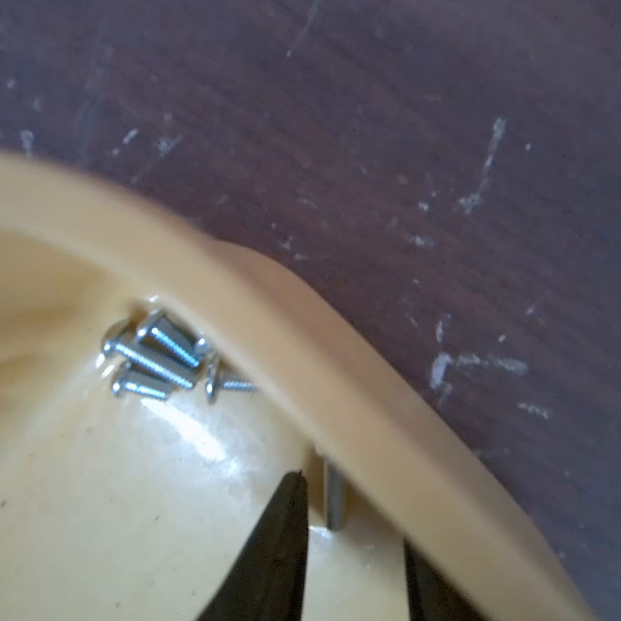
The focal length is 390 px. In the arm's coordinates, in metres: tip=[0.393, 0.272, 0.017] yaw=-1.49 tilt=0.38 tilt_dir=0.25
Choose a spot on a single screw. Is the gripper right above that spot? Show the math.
Single screw: pixel (335, 498)
Going straight down, the gripper lands at: (350, 493)
Gap right in the image: about -0.003 m
Gap up in the image: about -0.001 m
Image right, in the arm's axes = (cos(yaw), sin(yaw)) = (cos(-1.49), sin(-1.49)) = (0.081, -0.997)
Image up, in the arm's axes = (-sin(yaw), cos(yaw)) = (0.997, 0.081)
Move = gap right * image right + gap up * image up = -0.003 * (0.081, -0.997) + (-0.001) * (0.997, 0.081) = (-0.001, 0.003) m
Goal = tip + move = (0.393, 0.272) + (-0.001, 0.003) = (0.392, 0.275) m
Distance to move = sqrt((-0.001)^2 + 0.003^2) = 0.003 m
Lined up (within 0.02 m)? 0.003 < 0.02, so yes
